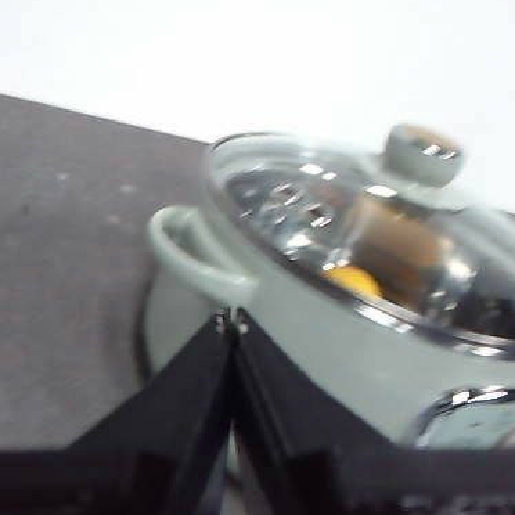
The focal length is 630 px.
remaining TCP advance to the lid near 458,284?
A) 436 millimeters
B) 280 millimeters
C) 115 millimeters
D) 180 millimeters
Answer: B
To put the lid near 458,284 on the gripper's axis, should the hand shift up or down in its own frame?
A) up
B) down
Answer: B
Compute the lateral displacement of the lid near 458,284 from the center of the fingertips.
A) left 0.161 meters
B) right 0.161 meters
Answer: B
